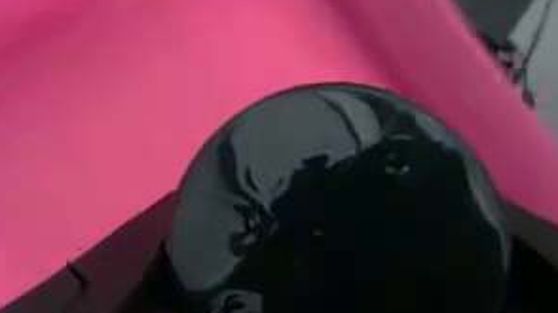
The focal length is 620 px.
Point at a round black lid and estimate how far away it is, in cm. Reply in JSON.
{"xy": [334, 262], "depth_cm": 7.6}
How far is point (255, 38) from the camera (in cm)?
23.6
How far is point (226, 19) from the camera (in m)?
0.238
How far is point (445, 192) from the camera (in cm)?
7.6
